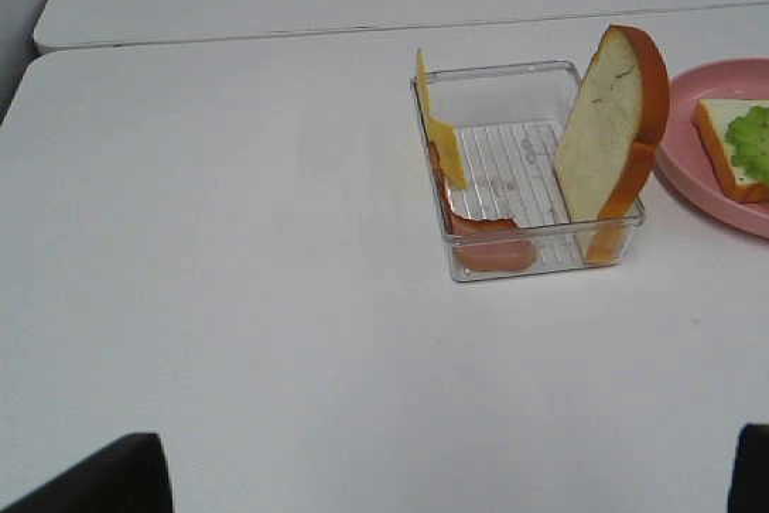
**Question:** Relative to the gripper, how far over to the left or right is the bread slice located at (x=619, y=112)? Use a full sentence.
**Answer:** The horizontal offset in the image from the tool tip to the bread slice located at (x=619, y=112) is 11.1 cm to the right.

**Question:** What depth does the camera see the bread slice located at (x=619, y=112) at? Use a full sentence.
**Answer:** As far as I can tell, the bread slice located at (x=619, y=112) is 43.7 cm from the camera.

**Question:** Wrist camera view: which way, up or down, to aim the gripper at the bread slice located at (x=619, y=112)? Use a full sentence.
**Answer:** In my own camera frame, to point at the bread slice located at (x=619, y=112) I have to go up.

